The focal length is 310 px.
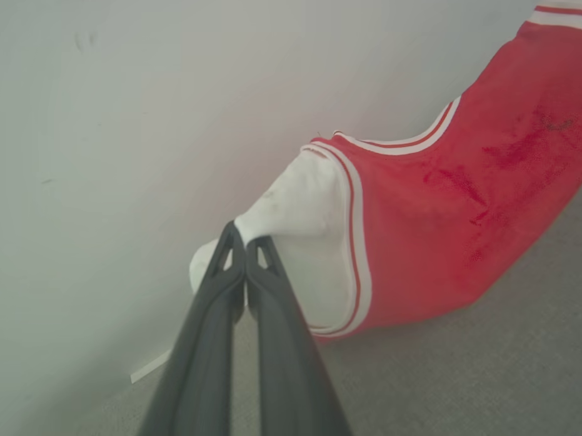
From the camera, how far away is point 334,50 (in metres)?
0.34

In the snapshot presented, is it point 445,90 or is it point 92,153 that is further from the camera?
point 445,90

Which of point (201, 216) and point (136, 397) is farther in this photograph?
point (201, 216)

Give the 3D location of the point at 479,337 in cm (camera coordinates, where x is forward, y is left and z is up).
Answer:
(24.1, -14.0, -9.0)

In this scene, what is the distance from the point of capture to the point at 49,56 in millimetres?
229

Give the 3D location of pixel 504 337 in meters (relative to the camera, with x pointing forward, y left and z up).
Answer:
(0.237, -0.157, -0.088)

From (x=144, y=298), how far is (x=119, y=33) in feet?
1.07

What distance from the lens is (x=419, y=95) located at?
1.398 feet

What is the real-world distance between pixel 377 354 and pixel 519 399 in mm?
91

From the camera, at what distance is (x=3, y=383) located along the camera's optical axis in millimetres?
385

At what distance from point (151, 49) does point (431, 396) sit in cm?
35.8

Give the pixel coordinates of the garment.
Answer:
(473, 198)

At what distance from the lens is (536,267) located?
0.27 m

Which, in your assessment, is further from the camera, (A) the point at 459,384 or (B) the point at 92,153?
(B) the point at 92,153

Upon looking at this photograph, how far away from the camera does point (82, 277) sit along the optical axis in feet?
1.15

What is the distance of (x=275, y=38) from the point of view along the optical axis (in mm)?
304

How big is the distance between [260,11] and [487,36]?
0.33m

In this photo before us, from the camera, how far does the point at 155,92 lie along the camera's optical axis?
28.1cm
